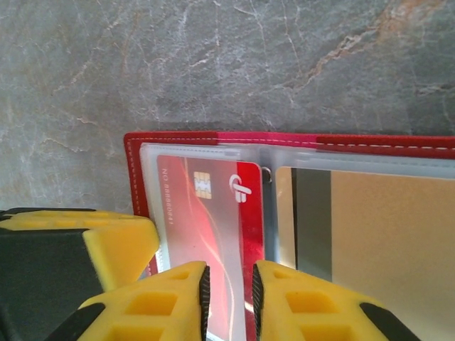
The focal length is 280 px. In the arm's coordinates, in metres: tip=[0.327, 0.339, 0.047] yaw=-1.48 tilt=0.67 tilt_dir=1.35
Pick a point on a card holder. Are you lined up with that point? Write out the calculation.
Card holder: pixel (354, 207)
Spot straight below the gripper: (257, 251)
Error right in the picture ~ 0.031 m
Error up in the picture ~ 0.024 m
Picture right, in the arm's axes = (cos(yaw), sin(yaw)) = (cos(-1.48), sin(-1.48)) = (0.091, -0.996)
Picture up, in the arm's axes = (-sin(yaw), cos(yaw)) = (0.996, 0.091)
Move = error right * picture right + error up * picture up = 0.031 * (0.091, -0.996) + 0.024 * (0.996, 0.091) = (0.027, -0.029) m
Goal = tip + move = (0.327, 0.339) + (0.027, -0.029) = (0.354, 0.310) m
Length of the move = sqrt(0.027**2 + (-0.029)**2) = 0.040 m
Lined up (within 0.02 m)? 0.040 >= 0.02, so no
